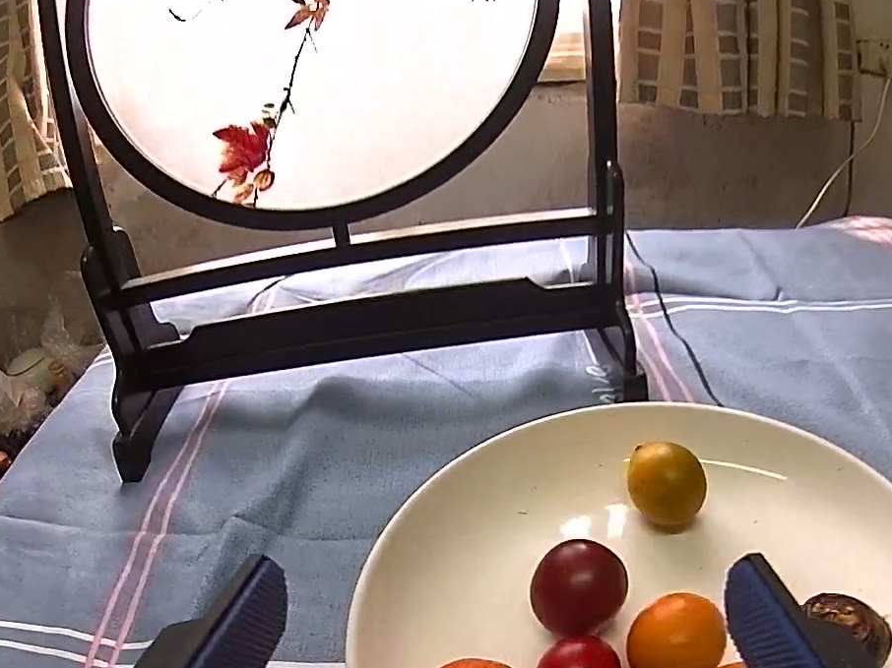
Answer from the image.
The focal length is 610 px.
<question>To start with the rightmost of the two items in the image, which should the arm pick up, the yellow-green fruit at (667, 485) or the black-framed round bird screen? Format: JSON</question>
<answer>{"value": "the yellow-green fruit"}</answer>
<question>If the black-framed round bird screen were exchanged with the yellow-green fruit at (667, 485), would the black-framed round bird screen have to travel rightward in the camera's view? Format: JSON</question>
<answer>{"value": "yes"}</answer>
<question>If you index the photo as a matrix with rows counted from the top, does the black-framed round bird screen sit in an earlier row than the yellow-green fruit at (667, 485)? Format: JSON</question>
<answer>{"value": "yes"}</answer>
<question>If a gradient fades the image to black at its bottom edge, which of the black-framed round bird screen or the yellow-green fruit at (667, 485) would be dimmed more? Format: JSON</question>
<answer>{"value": "the yellow-green fruit"}</answer>
